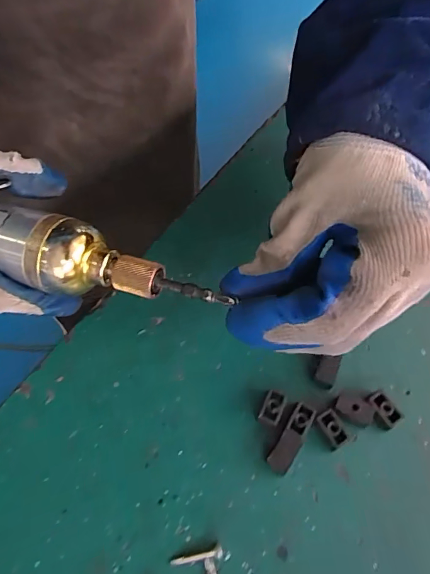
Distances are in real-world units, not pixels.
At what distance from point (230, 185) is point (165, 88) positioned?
0.687 feet

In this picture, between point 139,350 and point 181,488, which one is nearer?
point 181,488

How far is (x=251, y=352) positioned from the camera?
26.8 cm

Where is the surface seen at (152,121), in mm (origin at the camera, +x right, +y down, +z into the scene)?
(-73, -195, 485)

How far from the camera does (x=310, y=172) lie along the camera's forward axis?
0.19 meters

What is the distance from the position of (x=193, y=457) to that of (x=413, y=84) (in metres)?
0.21

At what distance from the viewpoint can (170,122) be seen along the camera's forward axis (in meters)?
0.50

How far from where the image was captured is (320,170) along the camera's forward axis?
186 millimetres

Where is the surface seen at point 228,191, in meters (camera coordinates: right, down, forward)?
(0.010, -0.073, 0.320)

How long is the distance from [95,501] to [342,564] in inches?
4.91

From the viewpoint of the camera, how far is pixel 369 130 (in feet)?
0.58

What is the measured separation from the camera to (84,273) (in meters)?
0.21

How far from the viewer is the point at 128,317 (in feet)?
0.90

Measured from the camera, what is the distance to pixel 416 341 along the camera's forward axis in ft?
0.90

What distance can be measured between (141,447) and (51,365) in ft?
0.24

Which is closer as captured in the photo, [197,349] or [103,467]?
[103,467]

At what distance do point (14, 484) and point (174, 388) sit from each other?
3.78 inches

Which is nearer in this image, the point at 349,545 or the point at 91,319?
the point at 349,545

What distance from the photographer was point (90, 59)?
37.9 cm

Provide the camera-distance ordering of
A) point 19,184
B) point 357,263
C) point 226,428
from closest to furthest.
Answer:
point 357,263 < point 19,184 < point 226,428

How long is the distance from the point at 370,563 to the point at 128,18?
16.88 inches

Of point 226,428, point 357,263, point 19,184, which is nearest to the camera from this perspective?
point 357,263

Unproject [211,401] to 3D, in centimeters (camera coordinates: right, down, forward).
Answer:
(-0.3, 6.5, 25.6)
